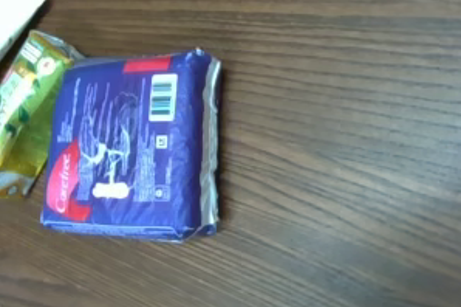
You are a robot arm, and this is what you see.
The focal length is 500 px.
<question>Now find how far the barcode at <164, 81> is from the blue-purple packet at <133, 148>.
a) 5.0 centimetres b) 8.1 centimetres c) 13.2 centimetres</question>
<answer>a) 5.0 centimetres</answer>
<question>Does the blue-purple packet measure less than 27 centimetres from side to side?
a) No b) Yes</question>
<answer>b) Yes</answer>
<question>i need the depth for the barcode at <164, 81>
a) 34.4 centimetres b) 16.0 centimetres c) 73.9 centimetres d) 158.9 centimetres</question>
<answer>a) 34.4 centimetres</answer>
